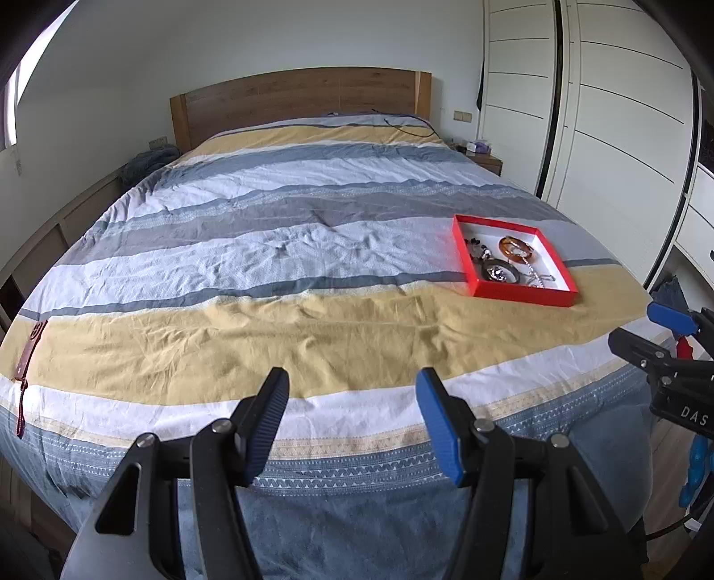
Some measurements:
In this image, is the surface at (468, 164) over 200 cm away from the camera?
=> no
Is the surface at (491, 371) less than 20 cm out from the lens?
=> no
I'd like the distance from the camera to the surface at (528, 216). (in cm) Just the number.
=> 60.9
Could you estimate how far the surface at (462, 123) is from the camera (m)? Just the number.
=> 1.740
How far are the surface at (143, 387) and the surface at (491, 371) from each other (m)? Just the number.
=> 0.425
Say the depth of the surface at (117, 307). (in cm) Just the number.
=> 35.3
